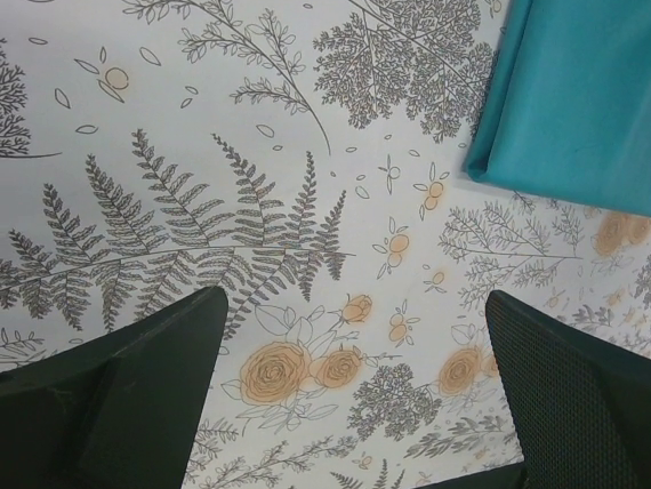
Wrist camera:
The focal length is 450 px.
Which way — left or right — should the gripper slide to line up with the teal cloth at x=615, y=55? right
Is the tool center point of the end effector to the right of the fabric at x=377, y=275? (Y/N) N
The teal cloth at x=615, y=55 stays where it is. Does the fabric at x=377, y=275 need to move up or down in the image to get there? up
